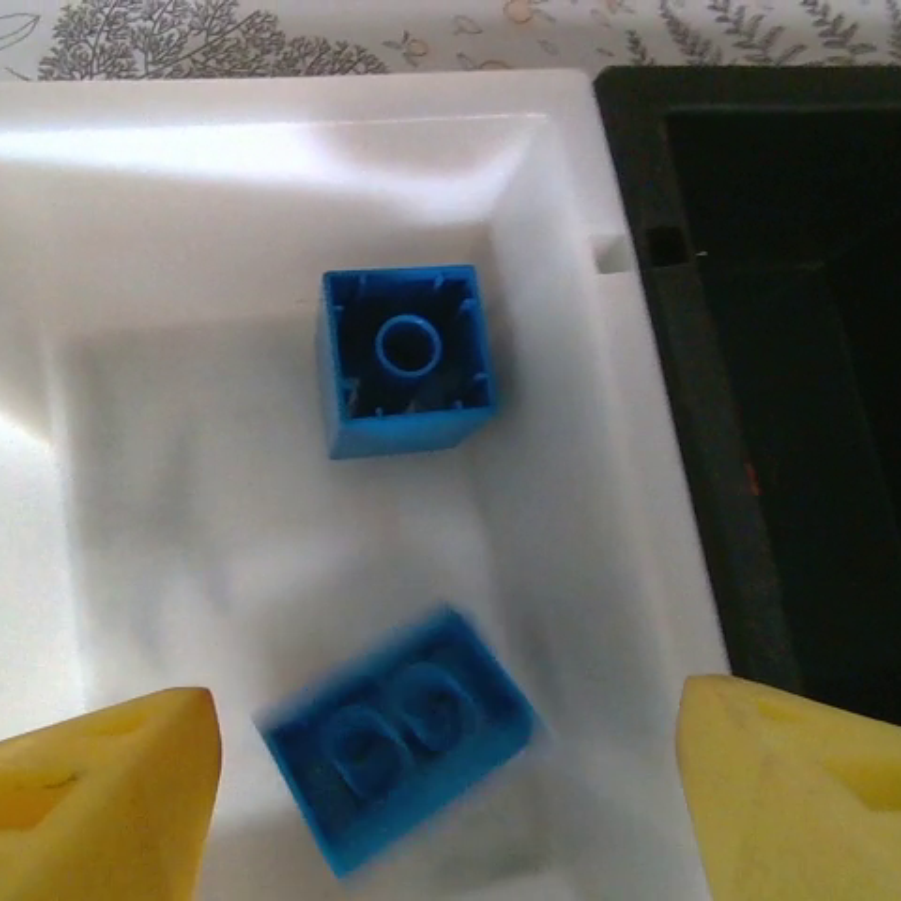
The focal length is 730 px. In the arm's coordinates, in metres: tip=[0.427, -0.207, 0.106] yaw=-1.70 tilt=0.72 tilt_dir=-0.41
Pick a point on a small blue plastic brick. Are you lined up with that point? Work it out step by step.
Small blue plastic brick: pixel (398, 761)
Spot straight below the gripper: (378, 685)
Offset right in the image ≈ 0.004 m
Offset up in the image ≈ -0.016 m
Image right, in the arm's axes = (cos(yaw), sin(yaw)) = (cos(-1.70), sin(-1.70)) = (-0.129, -0.992)
Image up, in the arm's axes = (-sin(yaw), cos(yaw)) = (0.992, -0.129)
Move = offset right × image right + offset up × image up = 0.004 × (-0.129, -0.992) + (-0.016) × (0.992, -0.129) = (-0.016, -0.002) m
Goal = tip + move = (0.427, -0.207) + (-0.016, -0.002) = (0.411, -0.209) m
Distance to move = √((-0.016)² + (-0.002)²) = 0.016 m
Lined up (within 0.02 m)? 0.016 < 0.02, so yes
